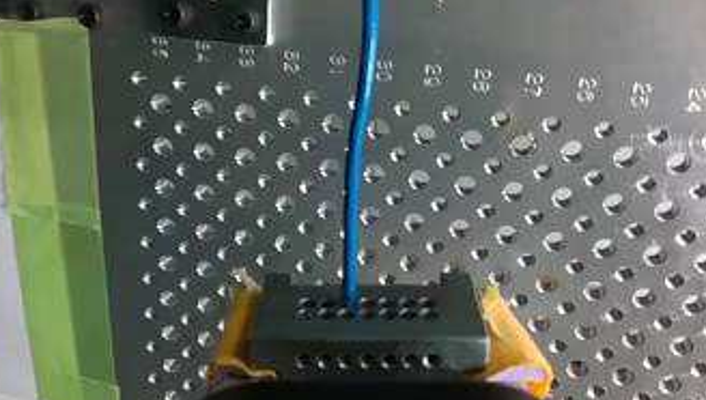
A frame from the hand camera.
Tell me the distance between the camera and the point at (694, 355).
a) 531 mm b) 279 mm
b
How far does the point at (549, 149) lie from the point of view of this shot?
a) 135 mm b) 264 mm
b
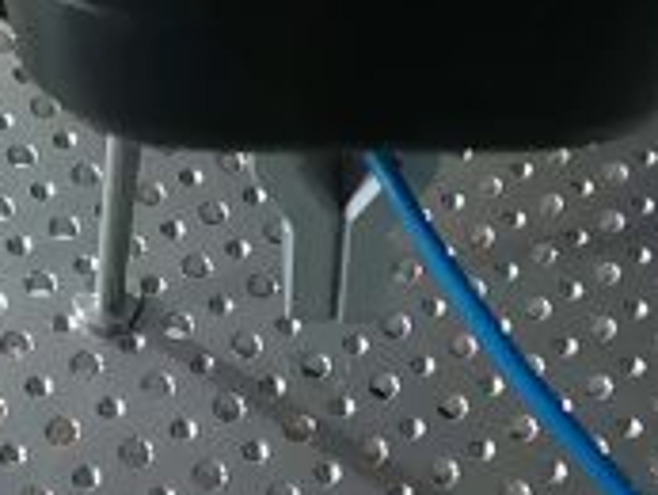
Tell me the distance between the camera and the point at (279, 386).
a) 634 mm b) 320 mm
b
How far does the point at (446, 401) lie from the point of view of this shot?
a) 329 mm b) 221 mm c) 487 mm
a
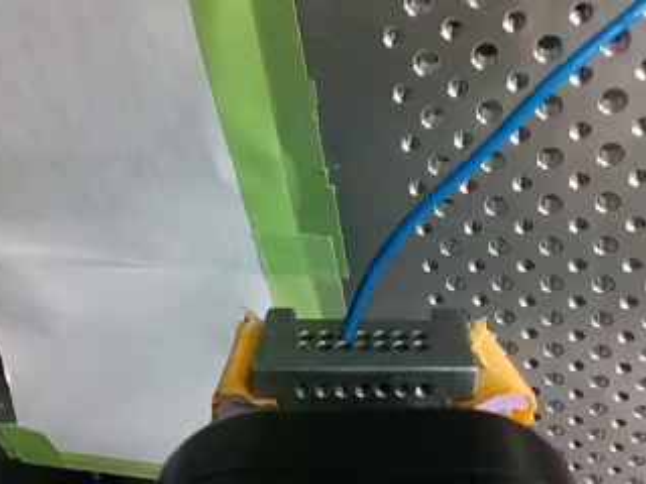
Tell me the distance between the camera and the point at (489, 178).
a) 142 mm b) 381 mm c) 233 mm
c
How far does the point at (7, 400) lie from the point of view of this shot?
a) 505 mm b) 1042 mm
a
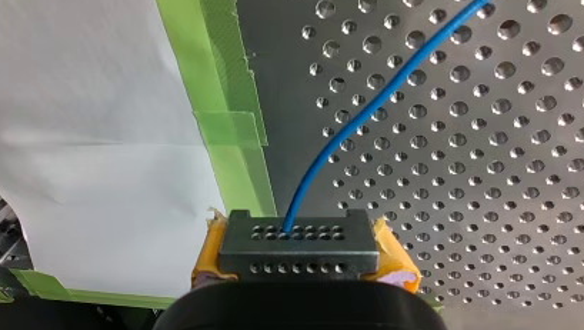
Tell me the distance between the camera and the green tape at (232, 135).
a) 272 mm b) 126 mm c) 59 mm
a
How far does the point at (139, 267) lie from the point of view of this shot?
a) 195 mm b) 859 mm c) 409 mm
c
